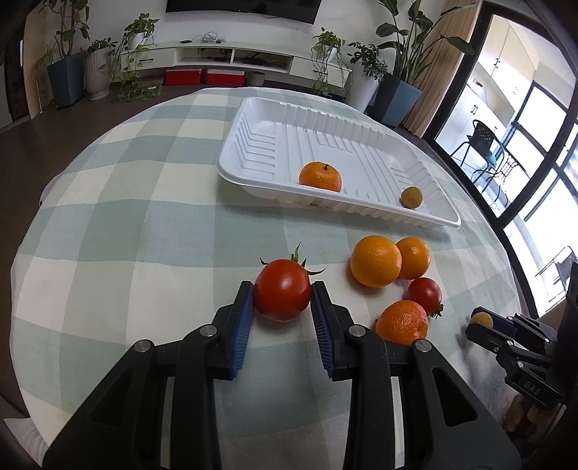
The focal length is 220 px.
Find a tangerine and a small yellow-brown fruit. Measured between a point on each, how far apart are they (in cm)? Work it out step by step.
Tangerine: at (320, 176), depth ≈ 19.2 cm
Small yellow-brown fruit: at (411, 197), depth ≈ 23.9 cm
Gap in the image plane ≈ 12.4 cm
Depth gap = 23.9 − 19.2 = 4.7 cm
Distance = √(gap in the image plane² + depth gap²) = √(12.4² + 4.7²) = 13.3 cm
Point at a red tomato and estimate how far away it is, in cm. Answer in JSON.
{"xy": [283, 295], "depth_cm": 10.1}
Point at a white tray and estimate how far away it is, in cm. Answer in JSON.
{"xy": [253, 145], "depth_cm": 25.3}
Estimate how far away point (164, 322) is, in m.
0.114
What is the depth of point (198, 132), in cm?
24.4
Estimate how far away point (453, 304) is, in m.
0.175
